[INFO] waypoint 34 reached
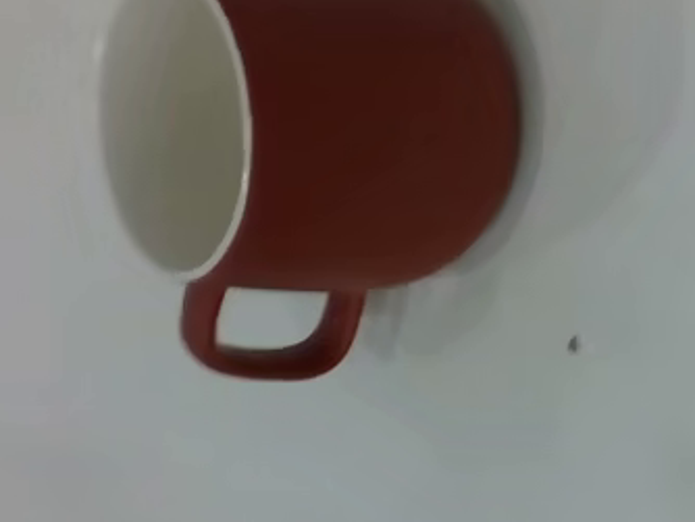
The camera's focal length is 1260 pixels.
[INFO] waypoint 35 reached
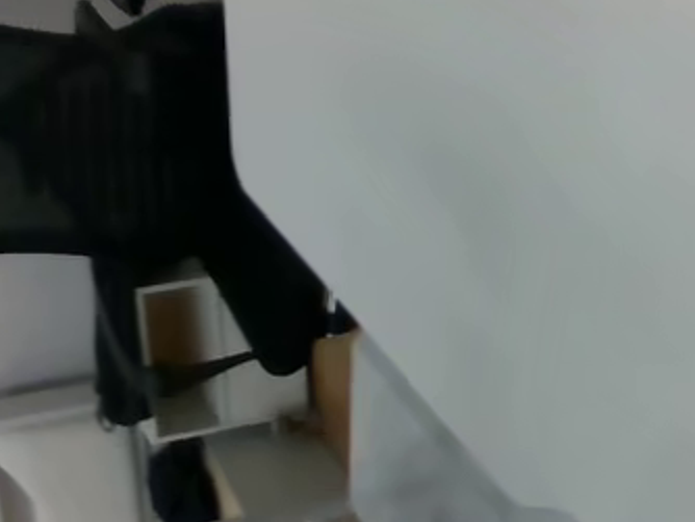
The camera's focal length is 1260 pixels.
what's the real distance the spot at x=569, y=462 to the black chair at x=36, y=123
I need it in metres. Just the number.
1.897
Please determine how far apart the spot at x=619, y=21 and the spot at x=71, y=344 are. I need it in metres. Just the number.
2.903
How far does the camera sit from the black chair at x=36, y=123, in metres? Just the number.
2.241
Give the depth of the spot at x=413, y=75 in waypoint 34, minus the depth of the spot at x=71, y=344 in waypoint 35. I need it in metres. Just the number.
-2.870
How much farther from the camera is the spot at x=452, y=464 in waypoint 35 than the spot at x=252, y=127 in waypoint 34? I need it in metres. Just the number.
1.032
